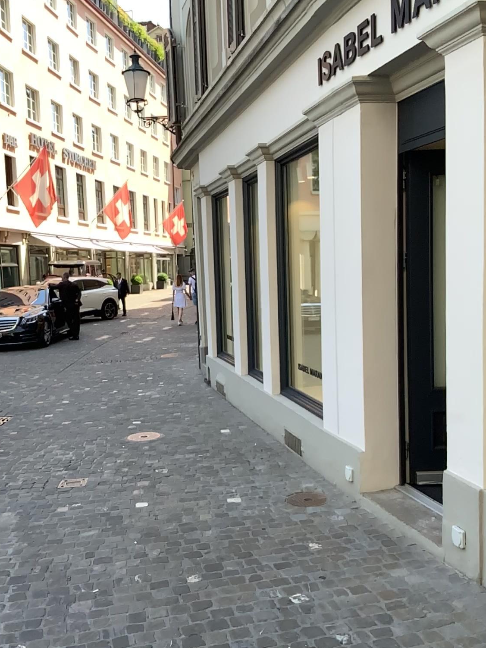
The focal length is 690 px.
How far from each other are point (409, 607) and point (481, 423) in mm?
894

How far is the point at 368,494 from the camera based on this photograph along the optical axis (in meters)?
4.47

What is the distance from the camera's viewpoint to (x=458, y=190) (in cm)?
328

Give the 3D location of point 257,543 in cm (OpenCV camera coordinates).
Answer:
(8, 124, 390)

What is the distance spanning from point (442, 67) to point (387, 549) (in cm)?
252

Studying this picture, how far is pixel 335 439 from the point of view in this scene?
4872 millimetres

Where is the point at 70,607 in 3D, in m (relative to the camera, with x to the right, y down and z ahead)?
(-0.82, 1.35, 3.25)

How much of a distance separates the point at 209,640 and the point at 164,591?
52 centimetres

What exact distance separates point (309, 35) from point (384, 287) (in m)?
1.92

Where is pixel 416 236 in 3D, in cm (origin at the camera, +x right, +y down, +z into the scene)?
(112, -57, 452)

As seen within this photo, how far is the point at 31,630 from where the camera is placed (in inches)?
121

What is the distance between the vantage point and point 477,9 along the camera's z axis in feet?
10.2

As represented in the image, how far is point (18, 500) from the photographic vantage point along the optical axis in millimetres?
4861

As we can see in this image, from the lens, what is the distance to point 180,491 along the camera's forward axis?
4844mm

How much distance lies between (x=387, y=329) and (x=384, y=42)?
1.71m

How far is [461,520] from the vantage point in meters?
3.41

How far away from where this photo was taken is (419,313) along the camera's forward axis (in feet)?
14.9
